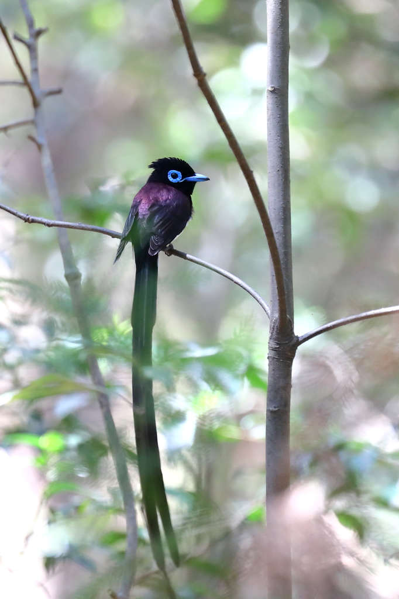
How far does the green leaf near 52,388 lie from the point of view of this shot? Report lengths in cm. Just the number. 59.2
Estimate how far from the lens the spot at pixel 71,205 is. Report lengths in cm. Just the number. 86.3
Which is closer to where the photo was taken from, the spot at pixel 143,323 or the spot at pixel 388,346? spot at pixel 388,346
